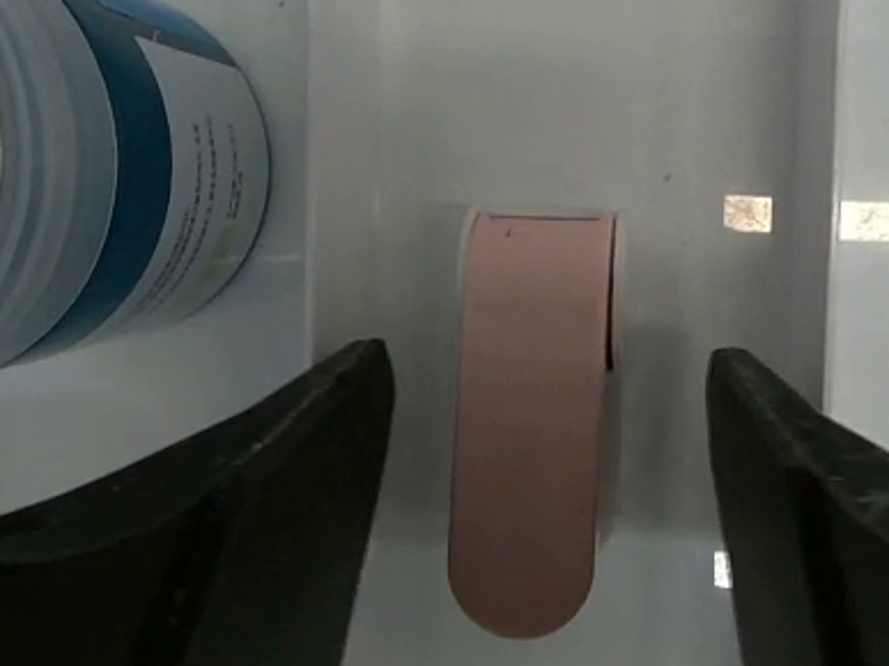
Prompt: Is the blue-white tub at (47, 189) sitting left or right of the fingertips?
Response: left

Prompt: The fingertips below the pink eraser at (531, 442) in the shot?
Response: no

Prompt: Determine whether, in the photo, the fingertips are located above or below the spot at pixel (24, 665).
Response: above

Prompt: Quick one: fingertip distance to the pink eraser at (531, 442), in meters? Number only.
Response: 0.019

